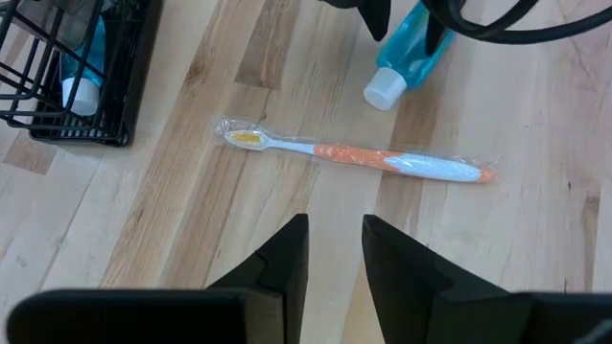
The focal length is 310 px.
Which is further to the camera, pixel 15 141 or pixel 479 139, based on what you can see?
pixel 15 141

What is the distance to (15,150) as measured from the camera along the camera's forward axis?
0.265m

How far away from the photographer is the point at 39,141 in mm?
257

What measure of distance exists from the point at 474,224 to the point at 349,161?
90 millimetres

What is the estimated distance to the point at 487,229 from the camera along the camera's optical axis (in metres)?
0.195

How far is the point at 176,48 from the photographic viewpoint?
0.884 feet

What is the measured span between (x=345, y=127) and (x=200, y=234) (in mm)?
130

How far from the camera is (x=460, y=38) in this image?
233 millimetres

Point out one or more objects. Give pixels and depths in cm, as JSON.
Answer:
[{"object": "white cap", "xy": [388, 89], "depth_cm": 21.0}, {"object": "wrapped orange-handled toothbrush", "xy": [364, 156], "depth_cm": 21.5}]

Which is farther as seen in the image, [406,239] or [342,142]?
[342,142]

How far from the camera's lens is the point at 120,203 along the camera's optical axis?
0.238 m

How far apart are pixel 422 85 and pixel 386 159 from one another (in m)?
0.066

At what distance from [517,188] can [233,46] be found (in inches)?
9.38

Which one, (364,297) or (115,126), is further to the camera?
(115,126)

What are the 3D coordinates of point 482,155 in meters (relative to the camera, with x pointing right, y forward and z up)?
(0.119, 0.207, 0.011)

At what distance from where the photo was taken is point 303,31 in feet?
0.837

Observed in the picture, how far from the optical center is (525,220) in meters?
0.193

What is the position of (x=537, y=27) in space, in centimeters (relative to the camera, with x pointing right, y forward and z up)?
(17.0, 22.6, 10.6)
